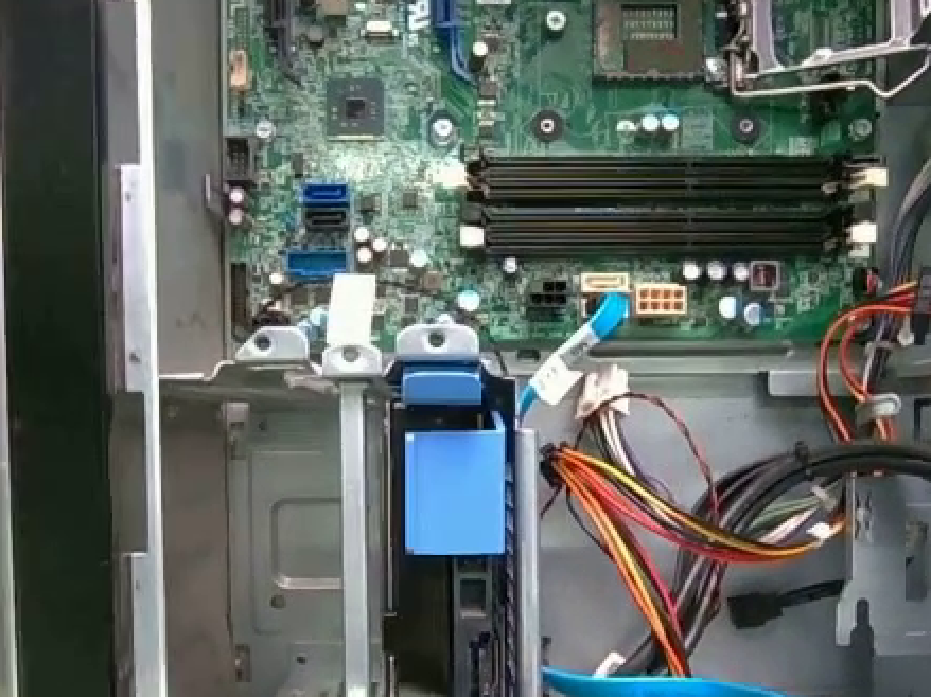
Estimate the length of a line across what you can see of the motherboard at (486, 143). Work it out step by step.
True size ≈ 24.2 cm
Endpoints: (225, 143), (872, 143)
Size in pixels = 872 − 225 = 647 px
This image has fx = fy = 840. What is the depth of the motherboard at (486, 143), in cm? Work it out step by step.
Distance from the camera = focal length × true size ÷ size in pixels = 840 × 24.2 ÷ 647 = 31.4 cm
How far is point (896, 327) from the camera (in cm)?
30.3
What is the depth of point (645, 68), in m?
0.31
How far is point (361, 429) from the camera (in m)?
0.18
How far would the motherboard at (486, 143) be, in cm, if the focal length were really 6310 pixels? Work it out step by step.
Distance from the camera = focal length × true size ÷ size in pixels = 6310 × 24.2 ÷ 647 = 236.0 cm
